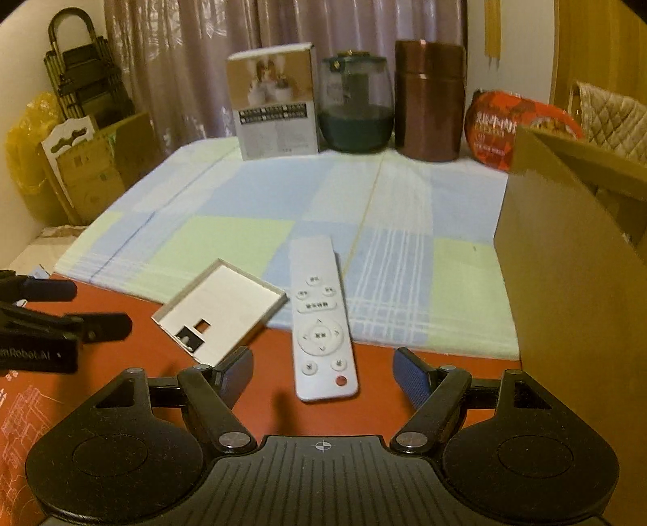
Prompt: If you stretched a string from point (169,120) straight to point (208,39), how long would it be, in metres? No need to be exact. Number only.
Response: 0.51

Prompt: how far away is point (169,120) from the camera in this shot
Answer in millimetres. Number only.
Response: 1334

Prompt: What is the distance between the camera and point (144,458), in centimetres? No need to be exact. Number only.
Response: 4

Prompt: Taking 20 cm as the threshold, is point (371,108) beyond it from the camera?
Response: yes

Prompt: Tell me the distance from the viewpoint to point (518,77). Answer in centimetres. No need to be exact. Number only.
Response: 47

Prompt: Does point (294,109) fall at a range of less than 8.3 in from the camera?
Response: no

